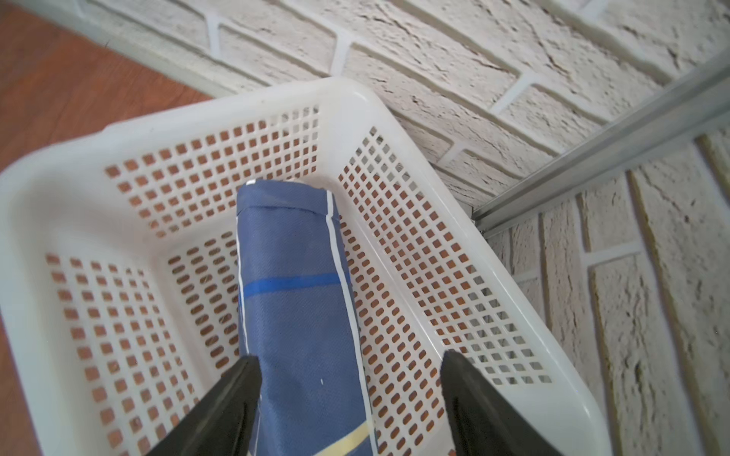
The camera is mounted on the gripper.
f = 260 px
How far does the white basket at [120, 292] lie from the point of view of this shot, in centimetres?

18.2 centimetres

Relative to my fingertips, how far to the side is the white basket at [120, 292], in centimetres?

17.0 centimetres left

